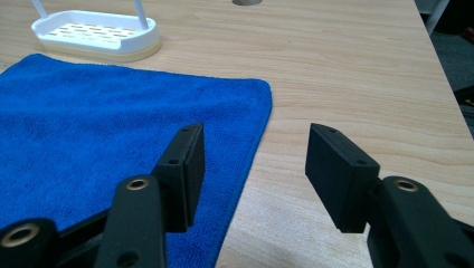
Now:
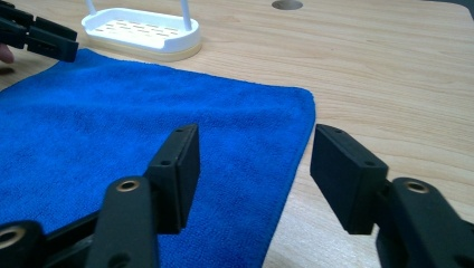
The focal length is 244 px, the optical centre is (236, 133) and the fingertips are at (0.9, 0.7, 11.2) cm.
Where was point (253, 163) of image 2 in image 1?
[210, 154]
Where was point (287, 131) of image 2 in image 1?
[245, 121]
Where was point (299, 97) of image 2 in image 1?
[256, 87]
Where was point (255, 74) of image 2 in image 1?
[214, 69]
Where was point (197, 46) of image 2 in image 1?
[156, 45]
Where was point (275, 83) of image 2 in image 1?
[233, 76]
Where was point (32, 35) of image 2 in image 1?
out of view
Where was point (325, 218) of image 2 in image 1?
[281, 200]
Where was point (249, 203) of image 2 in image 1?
[206, 193]
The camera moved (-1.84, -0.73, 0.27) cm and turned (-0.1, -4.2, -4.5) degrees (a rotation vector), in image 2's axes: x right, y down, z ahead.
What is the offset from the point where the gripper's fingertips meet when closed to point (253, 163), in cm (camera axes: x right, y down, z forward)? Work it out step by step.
Match in image 1: (210, 154)
Lens distortion: small
Corrected for the turn = (210, 154) rotated by (0.1, 4.2, 4.5) degrees = (226, 152)
Parallax in x = 226 − 253 = -27 px
Pixels from centre = 226 − 236 = -10 px
Depth = (focal length × move right − pixels from centre × move ahead) ÷ parallax = (244 × (-1.84) − (-10) × 0.27) ÷ (-27) = (-448.96 − (-2.7)) ÷ (-27) = -446.26 ÷ (-27) = 16.5 cm
Right of the camera = (x − centre x) × depth ÷ focal length = (253 − 236) × 16.5 ÷ 244 = 1.1 cm
Down from the camera = (y − centre y) × depth ÷ focal length = (163 − 133) × 16.5 ÷ 244 = 2.0 cm
Offset = (right, down, depth) − fingertips = (1.1, 2.0, 16.5) − (0.9, 0.7, 11.2) = (0.2, 1.3, 5.3) cm
Between the fingers? no
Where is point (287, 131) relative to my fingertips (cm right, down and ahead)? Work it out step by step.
Match in image 1: (245, 121)
Lens distortion: small
Corrected for the turn = (245, 121) rotated by (0.1, 4.2, 4.5) degrees = (264, 122)
Parallax in x = 264 − 287 = -23 px
Pixels from centre = 264 − 236 = 28 px
Depth = (focal length × move right − pixels from centre × move ahead) ÷ parallax = (244 × (-1.84) − 28 × 0.27) ÷ (-23) = (-448.96 − 7.56) ÷ (-23) = -456.52 ÷ (-23) = 19.8 cm
Right of the camera = (x − centre x) × depth ÷ focal length = (287 − 236) × 19.8 ÷ 244 = 4.1 cm
Down from the camera = (y − centre y) × depth ÷ focal length = (131 − 133) × 19.8 ÷ 244 = -0.2 cm
Offset = (right, down, depth) − fingertips = (4.1, -0.2, 19.8) − (0.9, 0.7, 11.2) = (3.2, -0.9, 8.6) cm
Between the fingers? no
